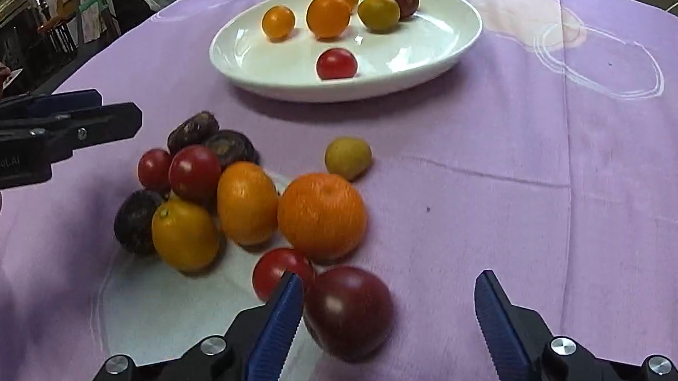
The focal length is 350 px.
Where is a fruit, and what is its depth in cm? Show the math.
Position in the image: (320, 213)
Opposite edges: (285, 190), (360, 241)
Apparent span = sqrt((360 - 285)**2 + (241 - 190)**2) = 91 px
Real span ~ 4.4 cm
Depth = focal length * real span / apparent span = 350 * 4.4 / 91 = 16.9 cm
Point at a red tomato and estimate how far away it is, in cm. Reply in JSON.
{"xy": [196, 166], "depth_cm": 16.3}
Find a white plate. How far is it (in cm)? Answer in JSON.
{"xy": [424, 45], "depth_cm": 30.7}
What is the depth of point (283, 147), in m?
0.232
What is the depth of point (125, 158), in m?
0.234
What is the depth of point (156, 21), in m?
0.424
